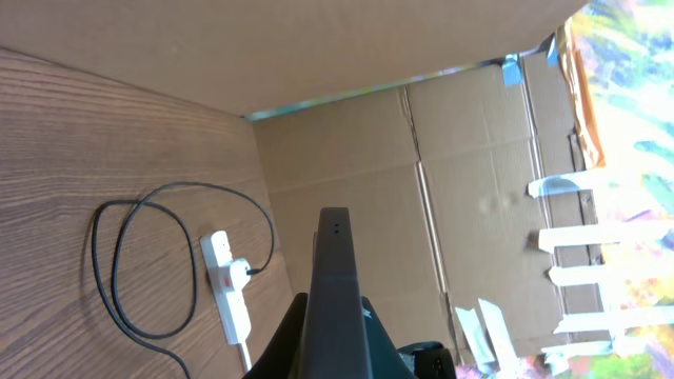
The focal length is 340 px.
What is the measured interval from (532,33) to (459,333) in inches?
30.75

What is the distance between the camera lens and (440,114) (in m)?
0.913

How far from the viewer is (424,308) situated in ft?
3.187

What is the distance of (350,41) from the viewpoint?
540mm

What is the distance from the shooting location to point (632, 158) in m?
0.868

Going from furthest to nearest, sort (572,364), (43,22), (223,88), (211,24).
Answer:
(572,364)
(223,88)
(211,24)
(43,22)

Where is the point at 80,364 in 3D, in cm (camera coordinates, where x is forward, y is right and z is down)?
(34.6, -26.3, 17.8)

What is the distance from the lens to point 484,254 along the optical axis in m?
0.936

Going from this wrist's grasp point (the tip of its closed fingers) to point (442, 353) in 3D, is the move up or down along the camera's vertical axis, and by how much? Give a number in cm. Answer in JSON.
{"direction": "down", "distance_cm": 9.1}

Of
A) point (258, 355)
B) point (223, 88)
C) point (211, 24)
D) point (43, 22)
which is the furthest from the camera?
point (258, 355)

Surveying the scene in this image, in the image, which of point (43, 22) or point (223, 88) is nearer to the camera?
point (43, 22)

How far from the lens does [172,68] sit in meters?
0.492

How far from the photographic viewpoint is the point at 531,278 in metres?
0.927

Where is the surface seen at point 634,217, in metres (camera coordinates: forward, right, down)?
(0.880, 0.772, 0.071)

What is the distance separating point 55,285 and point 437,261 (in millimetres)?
839

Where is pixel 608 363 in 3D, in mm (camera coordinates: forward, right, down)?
(926, 739, 474)

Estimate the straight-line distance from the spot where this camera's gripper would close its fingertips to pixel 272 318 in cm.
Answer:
81.1

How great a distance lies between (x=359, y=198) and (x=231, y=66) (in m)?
0.529

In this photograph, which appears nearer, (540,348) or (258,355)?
(258,355)

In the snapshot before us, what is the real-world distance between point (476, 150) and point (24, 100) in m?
0.892

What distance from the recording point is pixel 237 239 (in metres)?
0.745

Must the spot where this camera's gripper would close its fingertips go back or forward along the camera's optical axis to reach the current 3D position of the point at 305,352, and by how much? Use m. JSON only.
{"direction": "back", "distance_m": 0.033}

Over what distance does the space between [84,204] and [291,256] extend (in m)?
0.660

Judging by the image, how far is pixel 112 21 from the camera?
1.127ft

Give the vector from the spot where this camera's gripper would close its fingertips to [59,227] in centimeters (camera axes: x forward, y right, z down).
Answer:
(25.9, -29.0, 0.6)

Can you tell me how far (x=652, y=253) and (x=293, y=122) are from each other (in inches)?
39.91

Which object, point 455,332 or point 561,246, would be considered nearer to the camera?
point 561,246
